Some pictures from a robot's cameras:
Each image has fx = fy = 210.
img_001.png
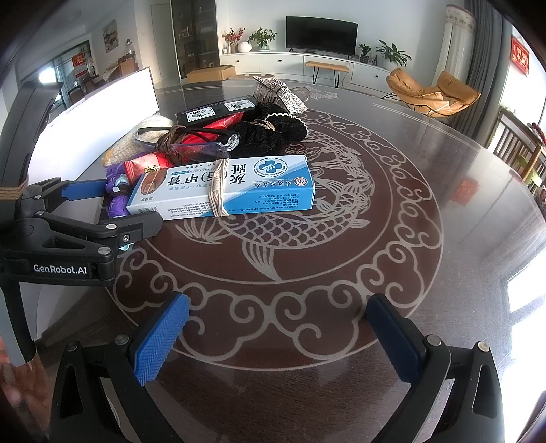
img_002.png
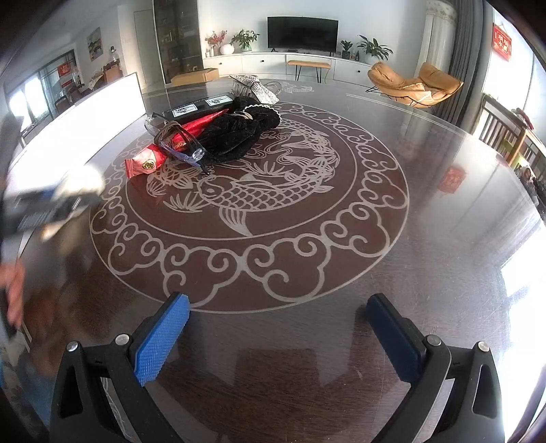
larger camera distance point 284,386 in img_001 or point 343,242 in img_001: Point 343,242 in img_001
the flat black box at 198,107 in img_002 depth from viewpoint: 8.4 inches
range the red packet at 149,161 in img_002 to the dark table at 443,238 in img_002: 11.3 inches
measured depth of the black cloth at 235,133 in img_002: 7.6 inches
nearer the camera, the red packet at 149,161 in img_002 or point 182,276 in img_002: Point 182,276 in img_002
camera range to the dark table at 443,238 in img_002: 5.8 inches
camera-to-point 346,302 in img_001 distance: 4.7 inches
